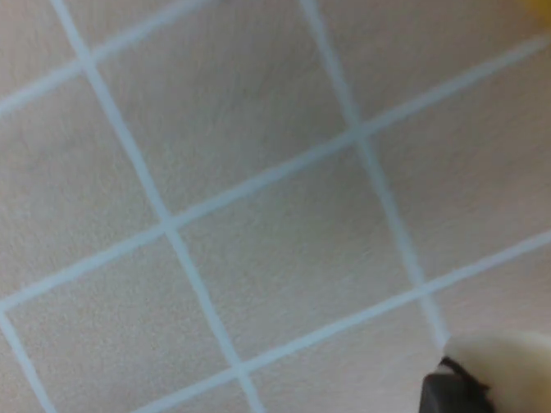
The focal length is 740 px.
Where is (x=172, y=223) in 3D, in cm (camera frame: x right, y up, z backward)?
(-2.3, -0.4, -16.3)

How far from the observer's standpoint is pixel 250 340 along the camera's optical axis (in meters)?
0.168

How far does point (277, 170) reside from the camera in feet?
0.521

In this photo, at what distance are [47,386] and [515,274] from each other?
0.363 ft

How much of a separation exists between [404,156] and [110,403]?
0.090 meters

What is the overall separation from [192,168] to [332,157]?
0.030 metres

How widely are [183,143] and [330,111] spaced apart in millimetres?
32

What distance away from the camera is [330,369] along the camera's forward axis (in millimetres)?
169

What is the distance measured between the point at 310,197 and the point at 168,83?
3.8 cm

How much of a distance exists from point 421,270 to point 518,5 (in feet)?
0.187

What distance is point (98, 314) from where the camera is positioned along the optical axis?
0.554ft

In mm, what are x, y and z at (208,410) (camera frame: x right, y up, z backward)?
(-16, -48, -172)

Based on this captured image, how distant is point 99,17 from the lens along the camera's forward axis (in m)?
0.153

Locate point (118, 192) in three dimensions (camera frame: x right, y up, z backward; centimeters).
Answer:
(-3.4, 0.3, -16.2)

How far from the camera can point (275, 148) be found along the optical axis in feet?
0.518

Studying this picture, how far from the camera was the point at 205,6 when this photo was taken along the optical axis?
15.1 centimetres

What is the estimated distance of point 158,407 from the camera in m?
0.173

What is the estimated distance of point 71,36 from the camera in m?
0.155
